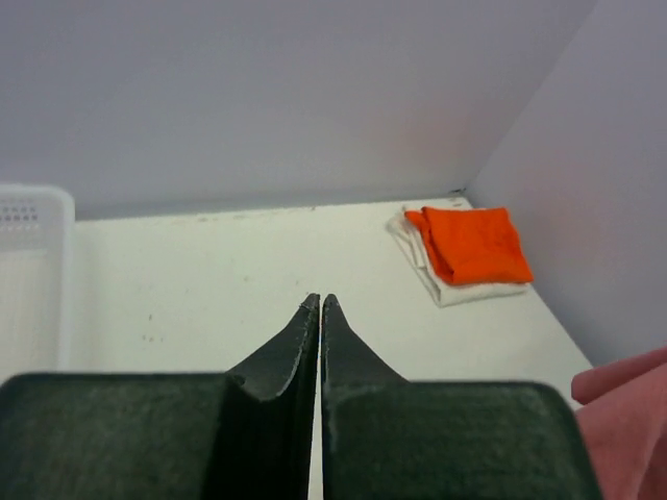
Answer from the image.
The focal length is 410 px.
Tell me the distance between the folded white t-shirt at x=443, y=290 and the spot at x=242, y=181. In centimeters, please. Leave out the unit.
Answer:
44.3
The orange t-shirt at x=474, y=245 from the spot at x=21, y=193, distance (centimeters)? Leave out the unit.
Answer:
80.3
Distance of the orange t-shirt at x=474, y=245 from the lens (centimeters)? Leave out the unit.
Answer:
87.9
depth from camera for the folded white t-shirt at x=443, y=290
In centimeters, please. Leave out the unit.
Answer:
80.0
The spot at x=641, y=441 is how far from the camera (centimeters)? Leave out the unit.
Answer:
31.8
How far away does the spot at x=296, y=461 sit from the point where this was shot (centimeters)? Leave out the unit.
Answer:
6.5
